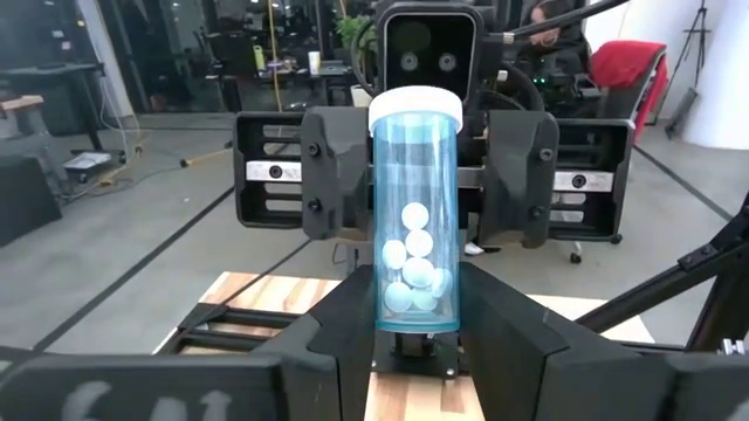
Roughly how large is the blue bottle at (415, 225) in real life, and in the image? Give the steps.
Real size ≈ 6.6 cm
Edge pixels: (415, 87), (415, 332)
Apparent size = 332 - 87 = 245 px
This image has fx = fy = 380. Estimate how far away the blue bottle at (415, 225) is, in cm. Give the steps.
Distance = focal length * real size / apparent size = 380 * 6.6 / 245 = 10.2 cm
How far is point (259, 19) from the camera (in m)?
4.06
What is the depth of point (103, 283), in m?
2.18
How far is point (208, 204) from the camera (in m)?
3.07
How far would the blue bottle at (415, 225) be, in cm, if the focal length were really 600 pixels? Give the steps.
Distance = focal length * real size / apparent size = 600 * 6.6 / 245 = 16.2 cm
